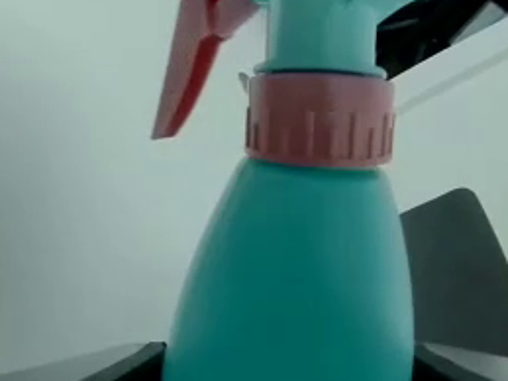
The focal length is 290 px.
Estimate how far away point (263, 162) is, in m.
0.08
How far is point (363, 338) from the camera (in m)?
0.07
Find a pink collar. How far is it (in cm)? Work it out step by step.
Position in the image: (322, 116)
Edge pixels: (317, 168), (322, 74)
Size in pixels = √((322 - 317)² + (168 - 74)²) = 94 px
Actual size ≈ 2.3 cm
Depth = focal length · actual size / size in pixels = 290 · 2.3 / 94 = 7.1 cm
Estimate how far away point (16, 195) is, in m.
0.16
